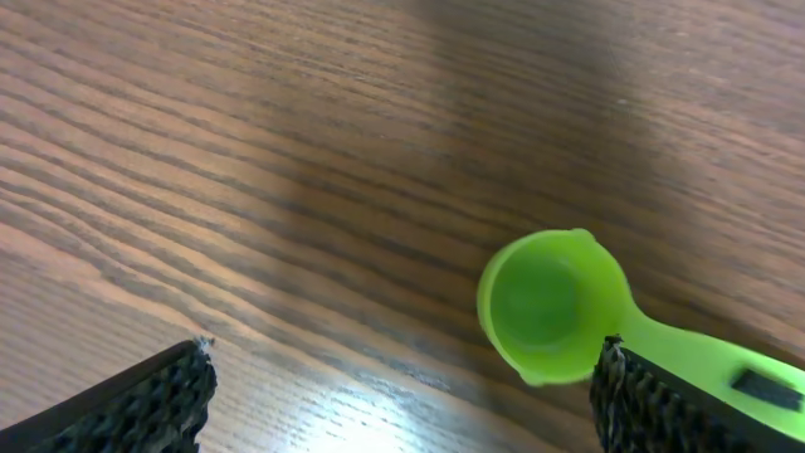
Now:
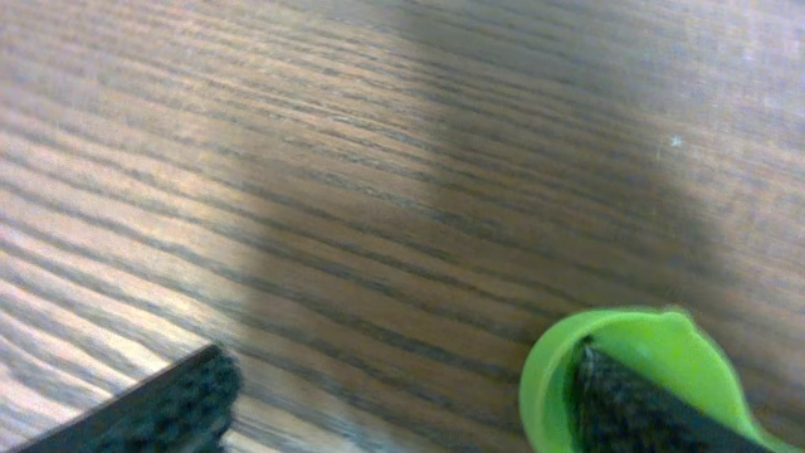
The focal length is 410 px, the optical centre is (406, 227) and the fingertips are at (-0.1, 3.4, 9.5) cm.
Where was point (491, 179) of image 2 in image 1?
[477, 128]
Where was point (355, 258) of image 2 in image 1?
[370, 189]
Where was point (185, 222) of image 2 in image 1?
[235, 159]
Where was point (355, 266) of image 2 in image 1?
[370, 194]
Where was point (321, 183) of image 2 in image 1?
[344, 130]
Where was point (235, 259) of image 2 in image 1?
[276, 189]
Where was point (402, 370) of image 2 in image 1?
[406, 273]
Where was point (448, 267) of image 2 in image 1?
[442, 195]
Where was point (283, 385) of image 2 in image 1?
[317, 285]
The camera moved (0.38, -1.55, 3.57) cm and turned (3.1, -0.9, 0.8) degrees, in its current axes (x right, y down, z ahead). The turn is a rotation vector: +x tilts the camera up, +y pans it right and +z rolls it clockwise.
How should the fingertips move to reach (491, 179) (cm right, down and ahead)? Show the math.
In image 1: (477, 128)
Lens distortion: small
Without the rotation = (477, 128) rotated by (-3.1, 0.9, -0.8) degrees = (482, 150)
Disparity in y = 150 − 179 = -29 px
Pixels from centre = 150 − 227 = -77 px
Depth = (focal length × move down − pixels from centre × move ahead) / disparity = (410 × (-1.55) − (-77) × 3.57) / (-29) = (-635.5 − (-274.89)) / (-29) = -360.61 / (-29) = 12.4 cm
Right of the camera = (x − centre x) × depth / focal length = (491 − 406) × 12.4 / 410 = 2.6 cm
Down from the camera = (y − centre y) × depth / focal length = (179 − 227) × 12.4 / 410 = -1.5 cm
From the fingertips = (right, down, depth) − fingertips = (2.6, -1.5, 12.4) − (-0.1, 3.4, 9.5) = (2.7, -4.9, 2.9) cm
Is that point where the fingertips would close? no
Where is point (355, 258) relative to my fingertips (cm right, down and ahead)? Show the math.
In image 1: (370, 189)
Lens distortion: small
Without the rotation = (370, 189) rotated by (-3.1, 0.9, -0.8) degrees = (376, 212)
Disparity in y = 212 − 258 = -46 px
Pixels from centre = 212 − 227 = -15 px
Depth = (focal length × move down − pixels from centre × move ahead) / disparity = (410 × (-1.55) − (-15) × 3.57) / (-46) = (-635.5 − (-53.55)) / (-46) = -581.95 / (-46) = 12.7 cm
Right of the camera = (x − centre x) × depth / focal length = (355 − 406) × 12.7 / 410 = -1.6 cm
Down from the camera = (y − centre y) × depth / focal length = (258 − 227) × 12.7 / 410 = 1.0 cm
From the fingertips = (right, down, depth) − fingertips = (-1.6, 1.0, 12.7) − (-0.1, 3.4, 9.5) = (-1.5, -2.4, 3.2) cm
Is that point where the fingertips would close? no
